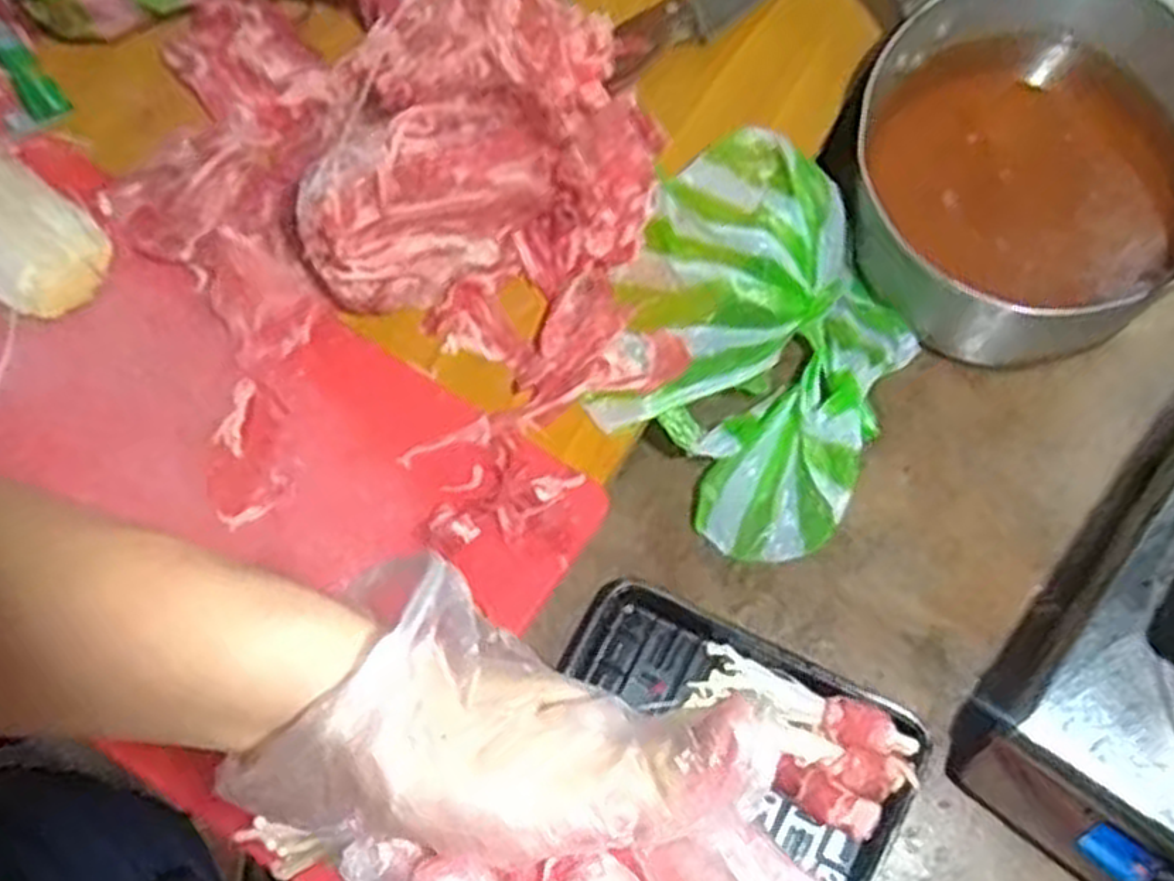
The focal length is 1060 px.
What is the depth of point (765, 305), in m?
0.64
